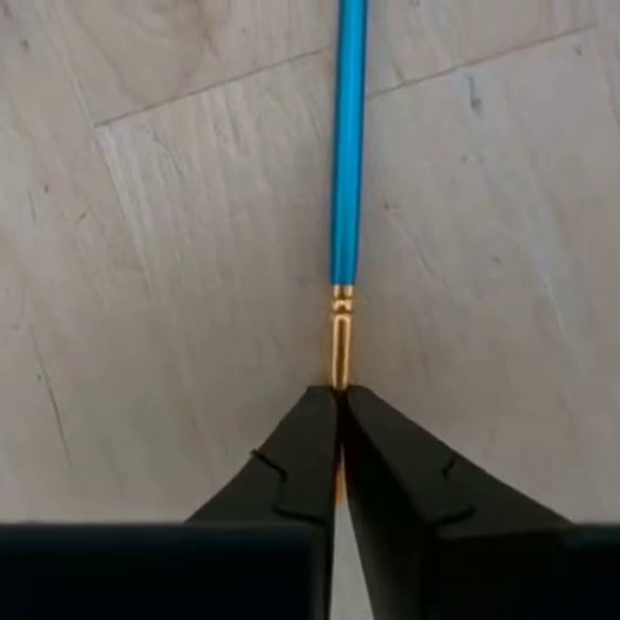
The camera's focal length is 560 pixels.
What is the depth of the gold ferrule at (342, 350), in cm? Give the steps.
Real size ≈ 1.9 cm
Opposite edges: (342, 286), (342, 390)
Size in pixels = 390 − 286 = 104 px
Depth = focal length × real size / size in pixels = 560 × 1.9 / 104 = 10.2 cm
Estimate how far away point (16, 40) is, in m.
0.093
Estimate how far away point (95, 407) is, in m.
0.102
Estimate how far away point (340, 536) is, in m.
0.105
